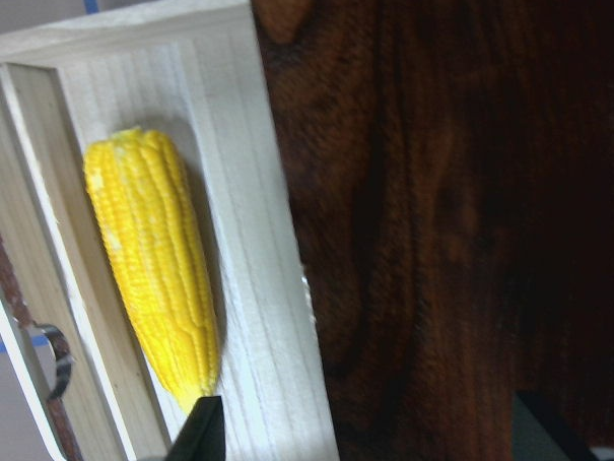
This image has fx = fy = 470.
1. Alignment to the corn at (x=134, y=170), two components please: lateral and vertical.
The end effector points straight at the corn after shifting 11.2 cm to the left and 8.1 cm up.
2. Could you estimate how far the corn is from the camera?
In camera coordinates, the corn has a depth of 24.2 cm.
